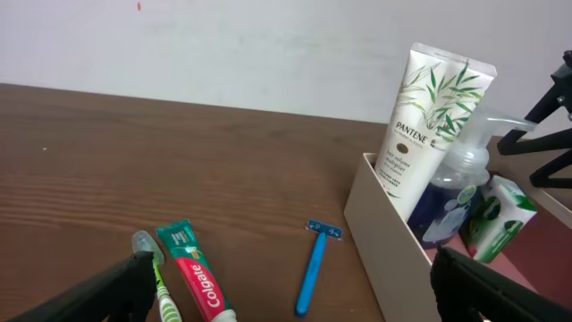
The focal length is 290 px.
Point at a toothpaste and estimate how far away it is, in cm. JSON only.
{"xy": [175, 233], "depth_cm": 29.1}
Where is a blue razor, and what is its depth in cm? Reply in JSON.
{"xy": [324, 229], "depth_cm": 33.4}
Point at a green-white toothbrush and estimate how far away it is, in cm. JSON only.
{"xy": [144, 242], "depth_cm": 26.1}
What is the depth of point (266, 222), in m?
0.339
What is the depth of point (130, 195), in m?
0.342
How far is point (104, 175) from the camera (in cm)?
36.4
